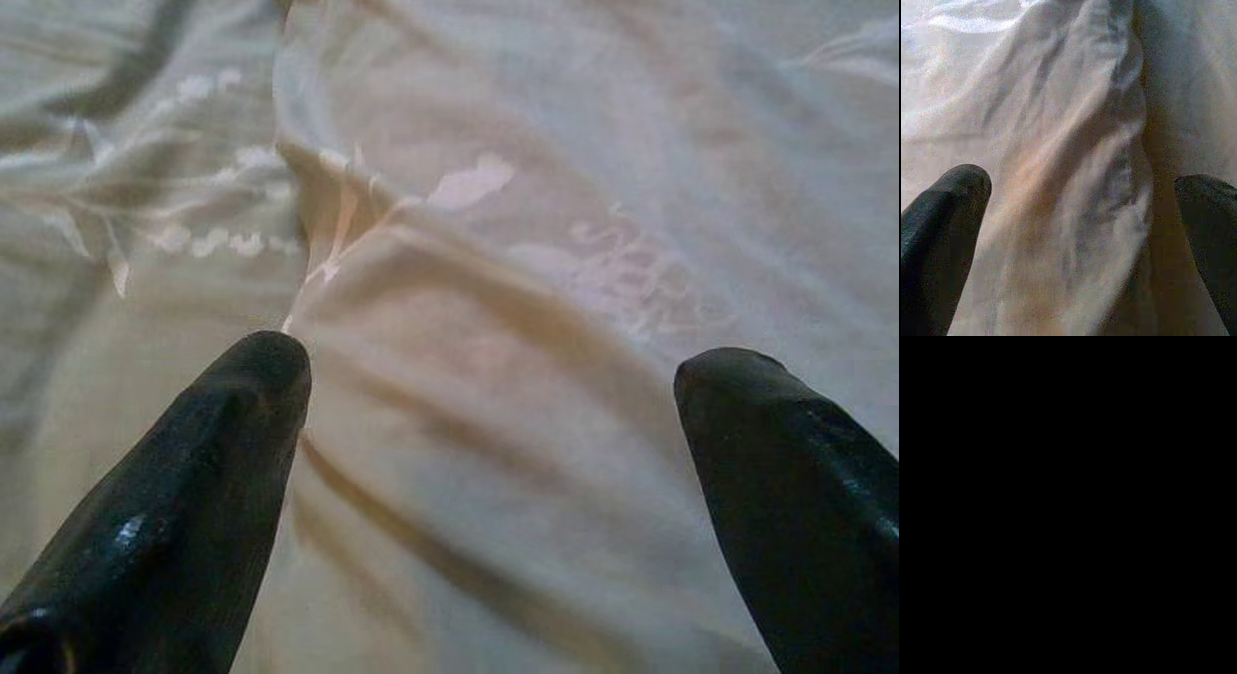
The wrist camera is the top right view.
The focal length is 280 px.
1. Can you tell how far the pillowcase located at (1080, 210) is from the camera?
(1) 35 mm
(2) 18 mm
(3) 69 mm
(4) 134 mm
(4)
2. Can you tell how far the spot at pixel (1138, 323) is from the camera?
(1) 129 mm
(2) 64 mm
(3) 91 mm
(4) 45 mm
(1)
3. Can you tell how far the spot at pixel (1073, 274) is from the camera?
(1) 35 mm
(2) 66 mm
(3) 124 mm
(3)
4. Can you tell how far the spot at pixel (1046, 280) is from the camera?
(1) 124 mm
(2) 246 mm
(1)
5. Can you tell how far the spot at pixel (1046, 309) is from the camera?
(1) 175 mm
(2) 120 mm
(2)
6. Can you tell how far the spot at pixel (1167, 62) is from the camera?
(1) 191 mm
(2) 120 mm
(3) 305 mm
(3)
